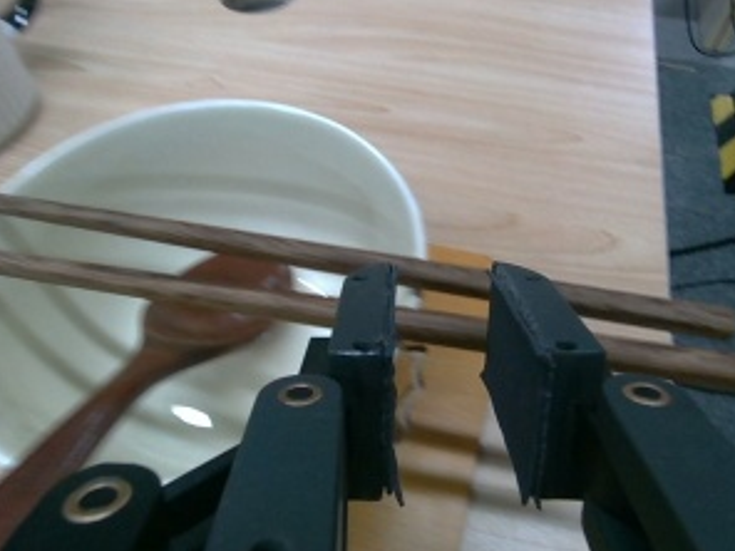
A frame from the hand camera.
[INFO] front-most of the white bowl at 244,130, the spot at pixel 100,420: spot at pixel 100,420
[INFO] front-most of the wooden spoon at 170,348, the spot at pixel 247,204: wooden spoon at 170,348
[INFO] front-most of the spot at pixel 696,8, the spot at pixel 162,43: spot at pixel 162,43
